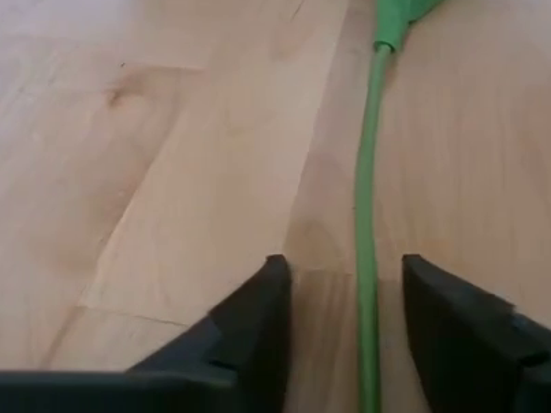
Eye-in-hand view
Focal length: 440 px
pixel (323, 151) vs pixel (43, 287) farther - Pixel (323, 151)
camera range to pixel (4, 166) - 132 mm
distance camera to the green flower stem at (368, 189) - 119 mm
camera-to-pixel (136, 279) distance - 107 mm
point-to-point distance the green flower stem at (368, 189)–pixel (241, 78) - 63 mm
